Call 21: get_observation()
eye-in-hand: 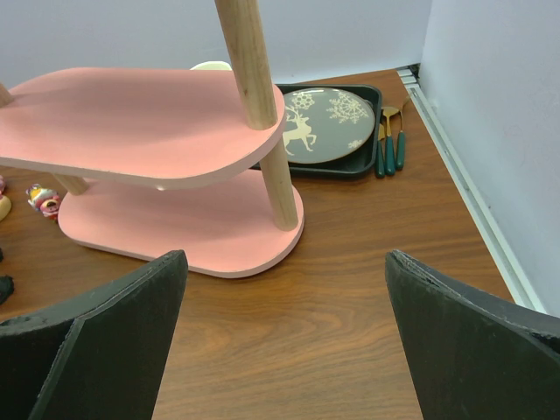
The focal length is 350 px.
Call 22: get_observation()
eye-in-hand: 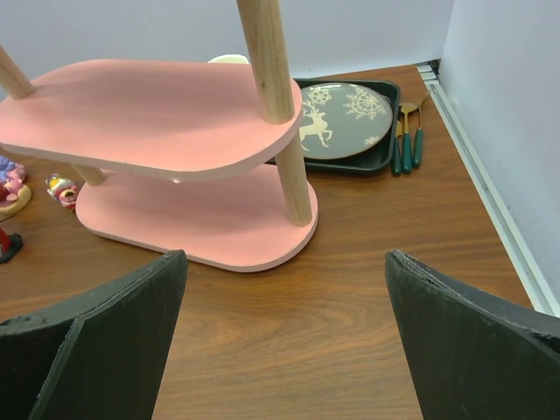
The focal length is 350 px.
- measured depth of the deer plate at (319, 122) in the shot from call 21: 61.2 cm
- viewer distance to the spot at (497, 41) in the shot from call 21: 45.8 cm
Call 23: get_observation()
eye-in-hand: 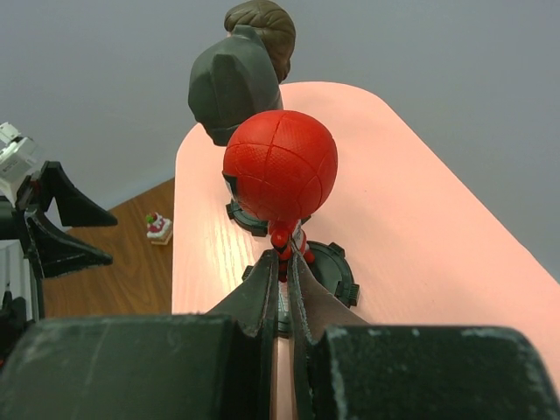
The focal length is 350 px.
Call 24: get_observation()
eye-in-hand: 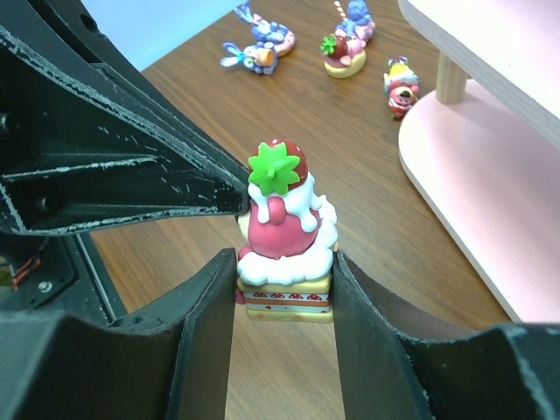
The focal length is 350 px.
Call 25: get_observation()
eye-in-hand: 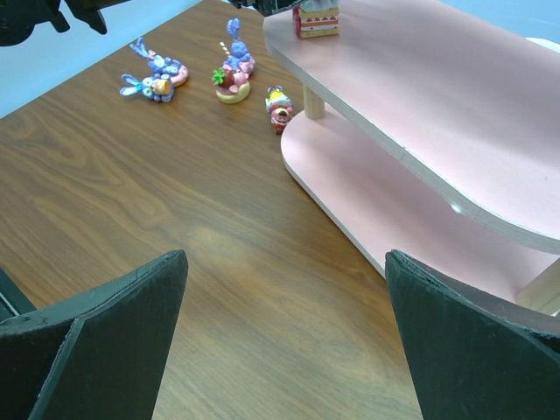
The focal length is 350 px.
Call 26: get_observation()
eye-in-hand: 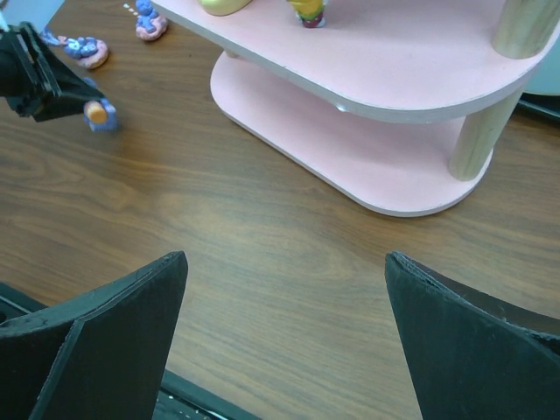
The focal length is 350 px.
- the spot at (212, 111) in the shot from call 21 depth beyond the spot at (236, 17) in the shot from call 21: 10.8 cm
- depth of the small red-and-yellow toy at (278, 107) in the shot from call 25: 53.0 cm
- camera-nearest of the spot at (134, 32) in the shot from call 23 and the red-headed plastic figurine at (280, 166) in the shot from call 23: the red-headed plastic figurine at (280, 166) in the shot from call 23
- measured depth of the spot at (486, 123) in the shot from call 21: 50.8 cm
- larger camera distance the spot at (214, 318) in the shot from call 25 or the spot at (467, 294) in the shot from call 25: the spot at (214, 318) in the shot from call 25
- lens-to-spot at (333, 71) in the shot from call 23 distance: 73.4 cm
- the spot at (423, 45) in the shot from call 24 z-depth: 49.0 cm
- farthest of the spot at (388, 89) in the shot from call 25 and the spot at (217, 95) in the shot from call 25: the spot at (217, 95) in the shot from call 25
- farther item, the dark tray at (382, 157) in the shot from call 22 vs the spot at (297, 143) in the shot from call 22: the dark tray at (382, 157) in the shot from call 22
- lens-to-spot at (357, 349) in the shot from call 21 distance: 37.3 cm
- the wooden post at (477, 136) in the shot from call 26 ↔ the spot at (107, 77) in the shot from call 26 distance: 60.5 cm
